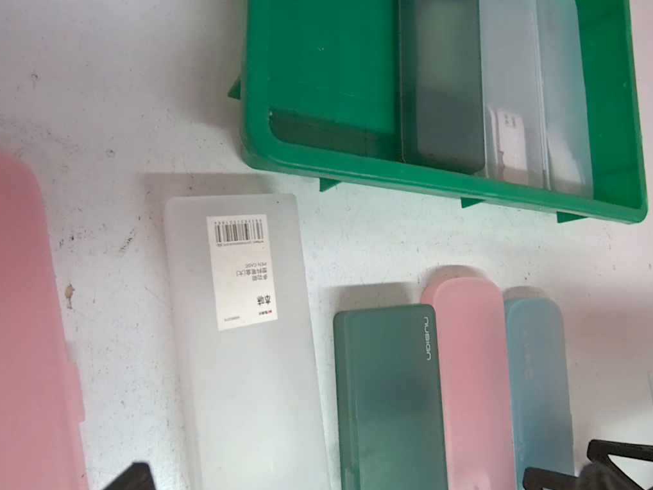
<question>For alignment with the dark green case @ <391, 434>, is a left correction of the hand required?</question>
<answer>Nope.</answer>
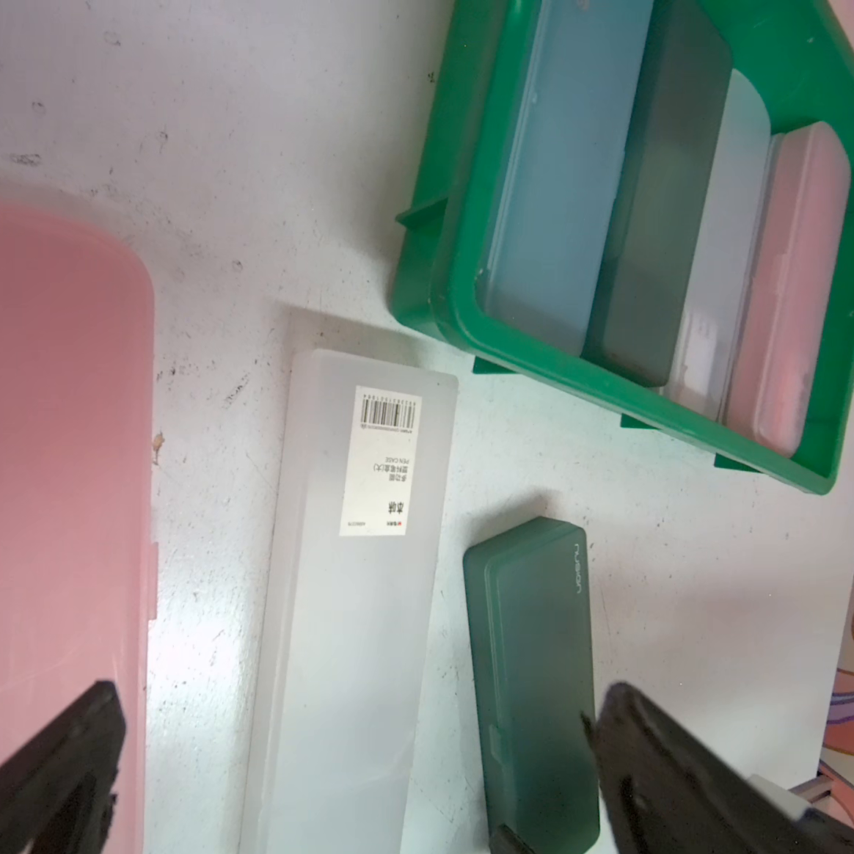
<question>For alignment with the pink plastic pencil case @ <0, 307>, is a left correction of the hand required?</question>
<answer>Yep.</answer>
